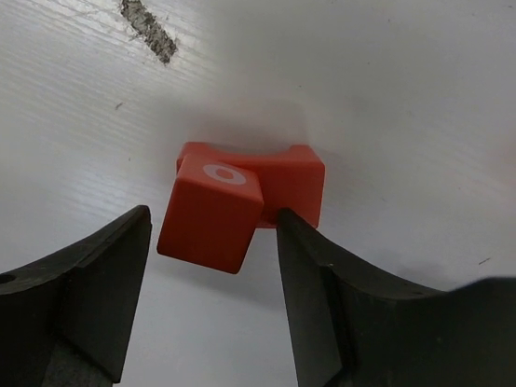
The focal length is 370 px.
If the image were flipped left-to-right, on which side of the notched red-orange block at (292, 181) would the red-orange cube at (204, 218) be, right or left?
[A] right [B] left

[A] right

In a horizontally flipped copy of this photo, is the notched red-orange block at (292, 181) to the right or left of the red-orange cube at (204, 218)?
[A] left [B] right

[A] left

